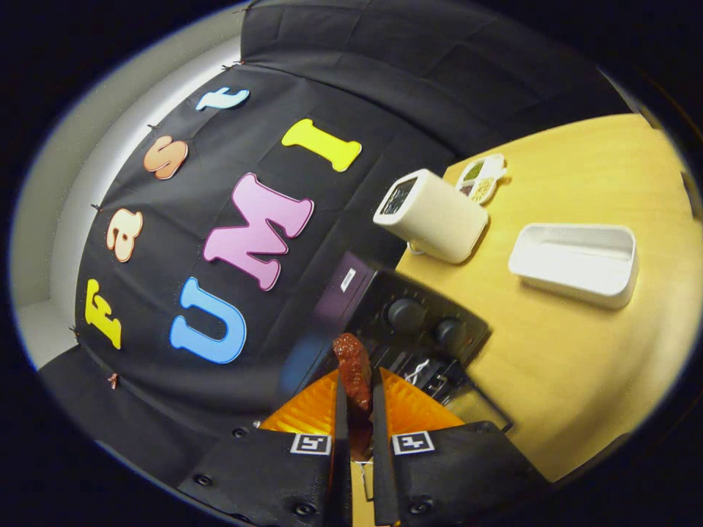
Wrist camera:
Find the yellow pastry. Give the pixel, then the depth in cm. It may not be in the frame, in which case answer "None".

None

What is the depth value of point (x=454, y=133)?

80 cm

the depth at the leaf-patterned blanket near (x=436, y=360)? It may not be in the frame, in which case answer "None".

None

Camera-to-black toaster oven near (x=419, y=329) range? It may not be in the frame, in which case answer "None".

23 cm

